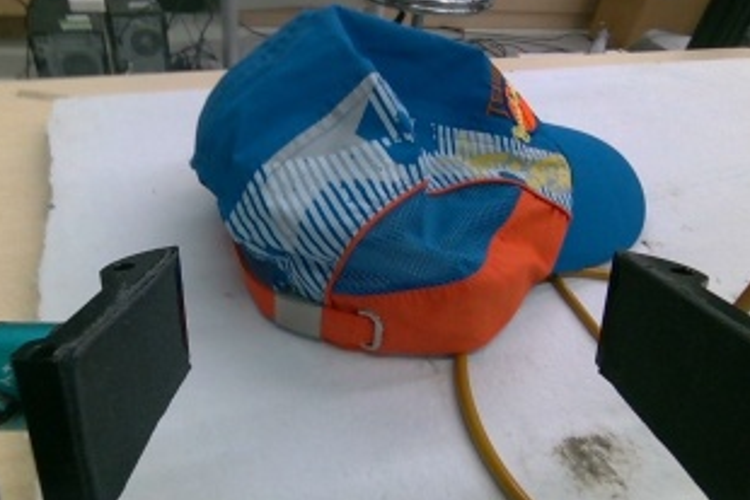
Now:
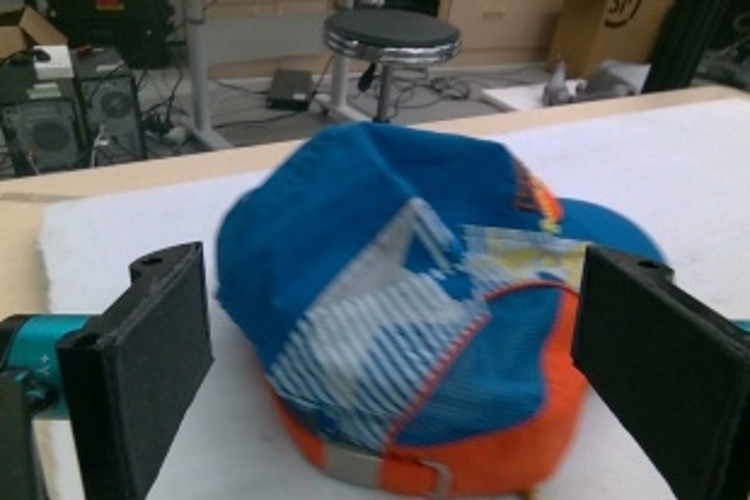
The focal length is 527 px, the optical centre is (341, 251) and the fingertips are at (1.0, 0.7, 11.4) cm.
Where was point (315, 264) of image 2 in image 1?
[276, 127]
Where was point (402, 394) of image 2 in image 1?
[338, 238]
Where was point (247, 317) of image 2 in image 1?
[214, 174]
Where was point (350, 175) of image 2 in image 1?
[316, 50]
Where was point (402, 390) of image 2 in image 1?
[338, 233]
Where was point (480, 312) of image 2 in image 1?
[420, 177]
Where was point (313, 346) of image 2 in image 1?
[264, 194]
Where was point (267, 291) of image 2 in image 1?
[231, 148]
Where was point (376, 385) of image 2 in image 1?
[315, 228]
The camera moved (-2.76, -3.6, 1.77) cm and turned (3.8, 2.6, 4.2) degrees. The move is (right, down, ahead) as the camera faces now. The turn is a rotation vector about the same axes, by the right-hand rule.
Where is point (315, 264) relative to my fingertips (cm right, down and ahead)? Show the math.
Match in image 1: (276, 127)
Lens distortion: small
With the camera's turn undone = (276, 127) rotated by (-3.8, -2.6, -4.2) degrees = (245, 169)
Parallax in y = 169 − 264 = -95 px
Pixels from centre = 169 − 251 = -82 px
Depth = (focal length × move down − pixels from centre × move ahead) / parallax = (527 × (-3.6) − (-82) × 1.77) / (-95) = (-1897.2 − (-145.14)) / (-95) = -1752.06 / (-95) = 18.4 cm
Right of the camera = (x − centre x) × depth / focal length = (315 − 341) × 18.4 / 527 = -0.9 cm
Down from the camera = (y − centre y) × depth / focal length = (264 − 251) × 18.4 / 527 = 0.5 cm
Offset = (right, down, depth) − fingertips = (-0.9, 0.5, 18.4) − (1.0, 0.7, 11.4) = (-1.9, -0.2, 7.0) cm
Between the fingers? no
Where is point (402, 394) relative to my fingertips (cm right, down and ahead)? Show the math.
Match in image 1: (338, 238)
Lens distortion: small
With the camera's turn undone = (338, 238) rotated by (-3.8, -2.6, -4.2) degrees = (314, 274)
Parallax in y = 274 − 394 = -120 px
Pixels from centre = 274 − 251 = 23 px
Depth = (focal length × move down − pixels from centre × move ahead) / parallax = (527 × (-3.6) − 23 × 1.77) / (-120) = (-1897.2 − 40.71) / (-120) = -1937.91 / (-120) = 16.1 cm
Right of the camera = (x − centre x) × depth / focal length = (402 − 341) × 16.1 / 527 = 1.9 cm
Down from the camera = (y − centre y) × depth / focal length = (394 − 251) × 16.1 / 527 = 4.4 cm
Offset = (right, down, depth) − fingertips = (1.9, 4.4, 16.1) − (1.0, 0.7, 11.4) = (0.9, 3.7, 4.7) cm
Between the fingers? no
